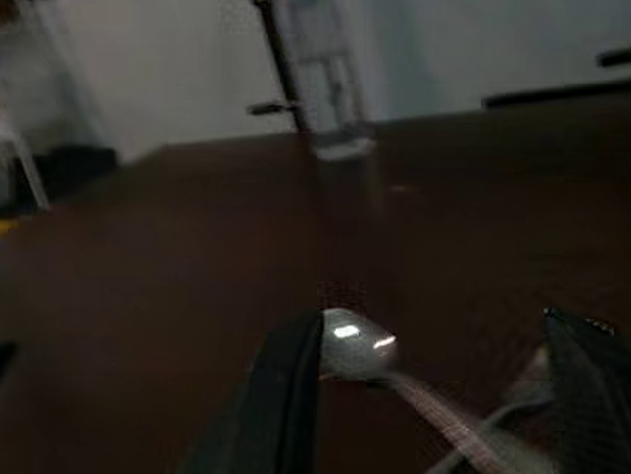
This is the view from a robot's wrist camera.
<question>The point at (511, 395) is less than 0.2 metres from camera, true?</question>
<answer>No</answer>
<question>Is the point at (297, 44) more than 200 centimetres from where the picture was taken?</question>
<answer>No</answer>
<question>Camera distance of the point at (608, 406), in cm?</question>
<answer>Maybe 7.8 centimetres.</answer>
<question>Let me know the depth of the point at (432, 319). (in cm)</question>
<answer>Looks like 36.0 centimetres.</answer>
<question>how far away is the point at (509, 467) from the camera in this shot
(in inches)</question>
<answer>About 9.5 inches.</answer>
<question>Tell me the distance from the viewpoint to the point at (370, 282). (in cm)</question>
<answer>About 42.8 centimetres.</answer>
